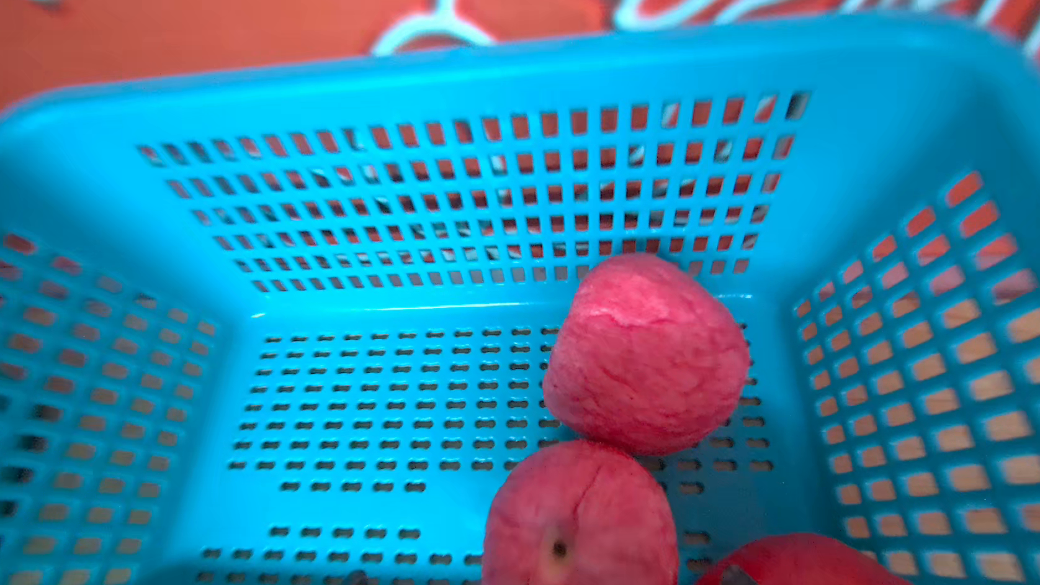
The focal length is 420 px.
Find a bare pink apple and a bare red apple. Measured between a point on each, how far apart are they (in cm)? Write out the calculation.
Bare pink apple: at (581, 553), depth ≈ 11.4 cm
Bare red apple: at (643, 382), depth ≈ 13.5 cm
Difference in the image plane ≈ 4.7 cm
Depth difference = 13.5 − 11.4 = 2.1 cm
Total distance = √(difference in the image plane² + depth difference²) = √(4.7² + 2.1²) = 5.1 cm
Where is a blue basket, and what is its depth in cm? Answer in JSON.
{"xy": [275, 265], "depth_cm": 20.7}
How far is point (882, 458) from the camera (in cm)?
15.1
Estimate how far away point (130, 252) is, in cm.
18.5
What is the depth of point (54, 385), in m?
0.162
